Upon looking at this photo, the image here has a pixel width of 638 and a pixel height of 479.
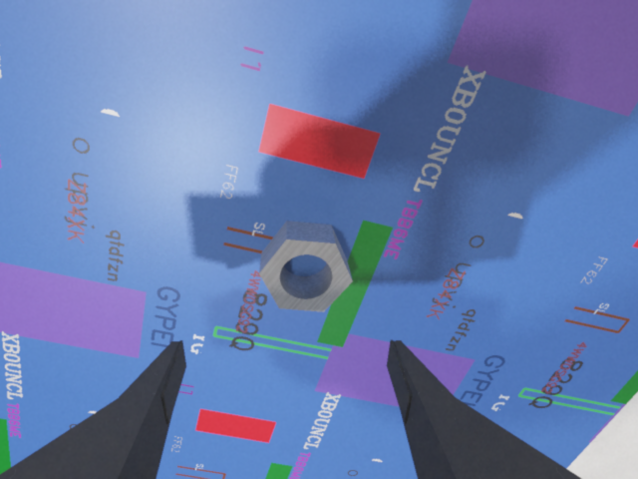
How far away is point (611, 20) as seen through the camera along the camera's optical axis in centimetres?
13.9

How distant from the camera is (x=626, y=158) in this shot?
0.162m

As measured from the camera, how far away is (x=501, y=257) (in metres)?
0.180

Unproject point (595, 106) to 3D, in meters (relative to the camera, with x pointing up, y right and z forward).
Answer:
(0.048, 0.099, 0.152)

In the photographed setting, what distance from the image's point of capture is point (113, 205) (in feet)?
0.509

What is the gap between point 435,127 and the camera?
0.496ft

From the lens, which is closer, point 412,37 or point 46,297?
point 412,37

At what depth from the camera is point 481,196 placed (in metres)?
0.165

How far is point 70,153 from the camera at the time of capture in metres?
0.145

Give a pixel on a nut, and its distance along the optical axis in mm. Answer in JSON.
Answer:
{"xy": [309, 286], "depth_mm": 169}

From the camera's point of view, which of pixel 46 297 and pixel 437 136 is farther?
pixel 46 297

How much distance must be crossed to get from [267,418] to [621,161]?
0.657 ft

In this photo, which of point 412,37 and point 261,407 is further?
point 261,407

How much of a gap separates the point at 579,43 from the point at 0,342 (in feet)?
0.891

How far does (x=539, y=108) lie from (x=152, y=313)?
0.180 meters

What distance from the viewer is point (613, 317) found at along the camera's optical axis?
0.199 m

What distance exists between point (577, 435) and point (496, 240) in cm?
14.5

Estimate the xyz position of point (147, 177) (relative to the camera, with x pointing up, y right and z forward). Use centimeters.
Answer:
(2.4, -6.7, 15.1)
